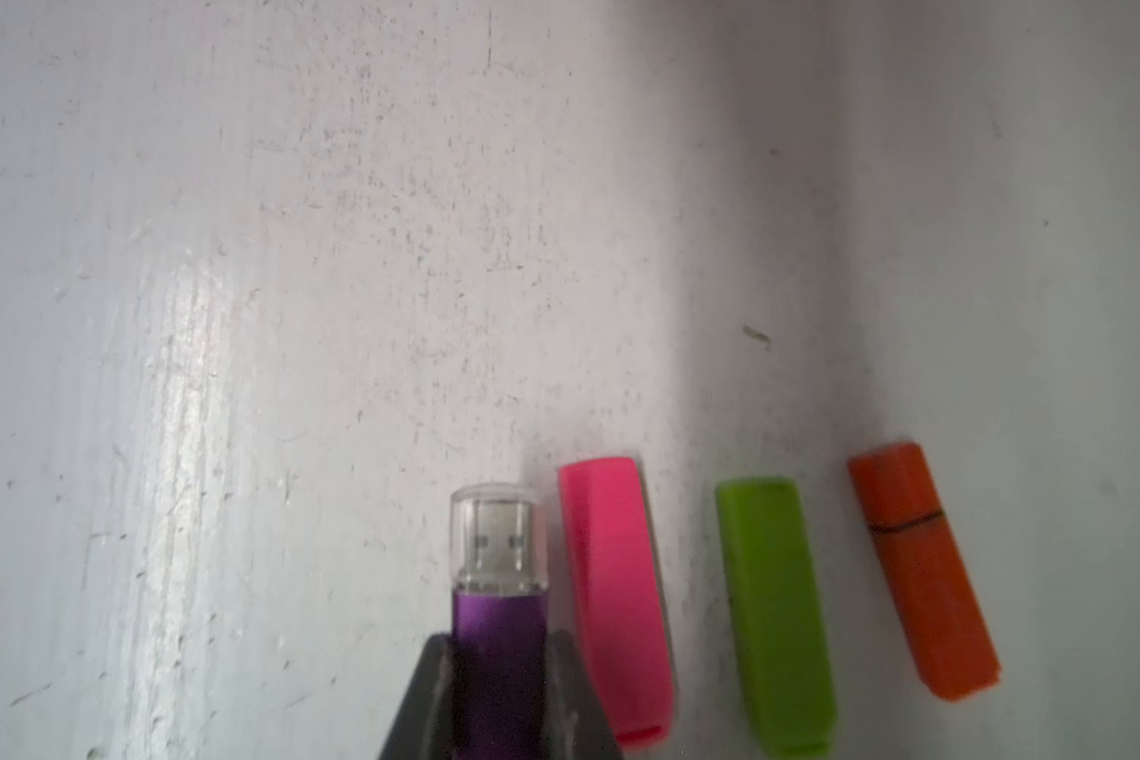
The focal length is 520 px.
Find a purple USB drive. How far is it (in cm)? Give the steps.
Location: (499, 566)
Endpoints: (455, 643), (544, 642)
Size in pixels = √((544 - 455)² + (643 - 642)²) = 89 px
Real size ≈ 1.5 cm
Distance from the camera = focal length × real size / size in pixels = 520 × 1.5 / 89 = 8.8 cm
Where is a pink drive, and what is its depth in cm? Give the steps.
Location: (608, 540)
Endpoints: (576, 610), (659, 597)
Size in pixels = √((659 - 576)² + (610 - 597)²) = 84 px
Real size ≈ 1.9 cm
Distance from the camera = focal length × real size / size in pixels = 520 × 1.9 / 84 = 11.8 cm
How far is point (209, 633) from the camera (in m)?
0.115
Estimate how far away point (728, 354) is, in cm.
13.9
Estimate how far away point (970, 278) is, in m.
0.151
